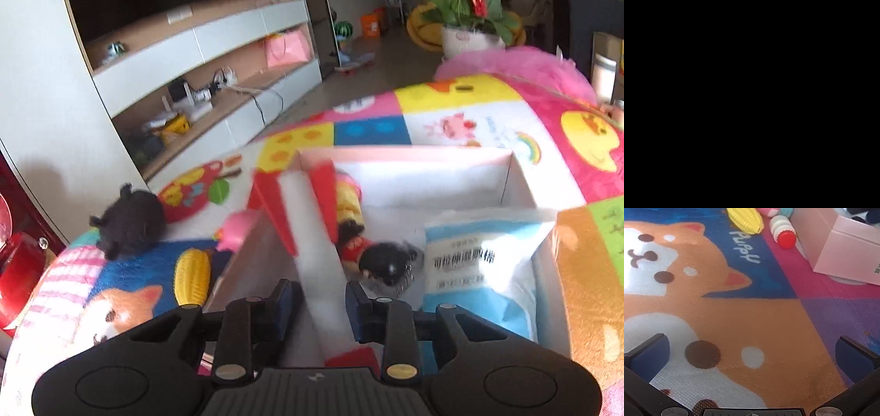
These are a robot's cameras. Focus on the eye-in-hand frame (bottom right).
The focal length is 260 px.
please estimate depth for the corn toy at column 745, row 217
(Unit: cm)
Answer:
about 29.1 cm
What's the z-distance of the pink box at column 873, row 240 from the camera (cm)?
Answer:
about 25.3 cm
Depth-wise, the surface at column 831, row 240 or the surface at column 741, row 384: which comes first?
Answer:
the surface at column 741, row 384
